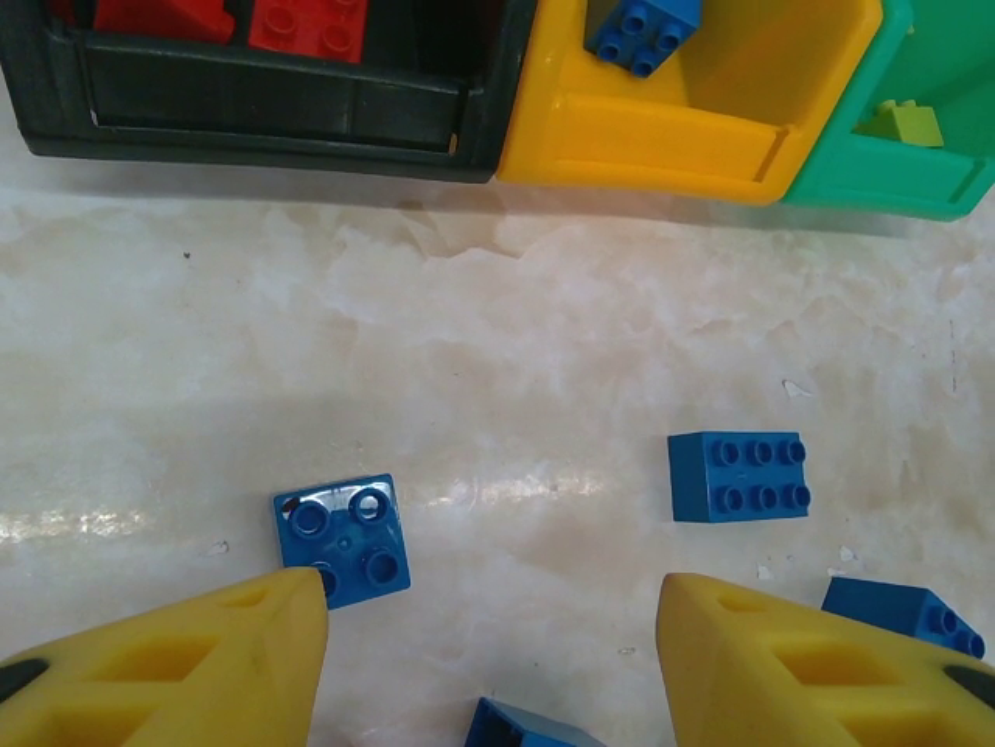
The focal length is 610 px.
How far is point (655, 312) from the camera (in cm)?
24.0
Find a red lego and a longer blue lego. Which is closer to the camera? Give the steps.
Red lego: at (327, 30), depth ≈ 17.9 cm
Longer blue lego: at (731, 475), depth ≈ 21.5 cm
Comparison: 17.9 < 21.5
Closer: red lego
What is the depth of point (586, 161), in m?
0.20
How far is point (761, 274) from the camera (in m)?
0.27
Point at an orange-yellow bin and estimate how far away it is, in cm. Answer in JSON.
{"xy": [726, 120], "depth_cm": 20.8}
